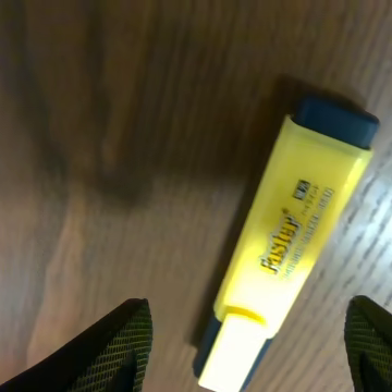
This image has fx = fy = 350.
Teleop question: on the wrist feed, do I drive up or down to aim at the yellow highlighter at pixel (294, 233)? up
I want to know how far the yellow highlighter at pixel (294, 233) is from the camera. 10.4cm
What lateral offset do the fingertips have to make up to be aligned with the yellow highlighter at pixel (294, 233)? 1.5cm right
